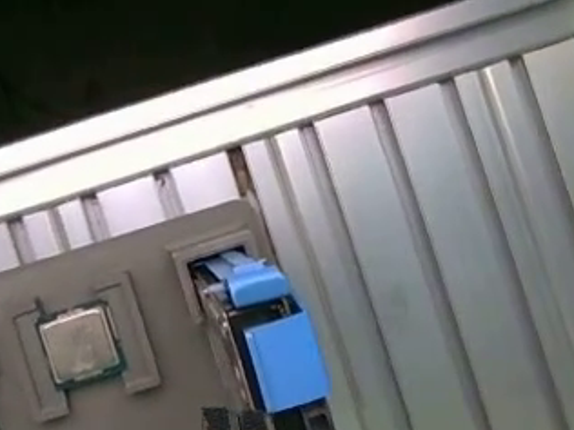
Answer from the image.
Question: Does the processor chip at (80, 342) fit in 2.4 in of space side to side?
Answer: yes

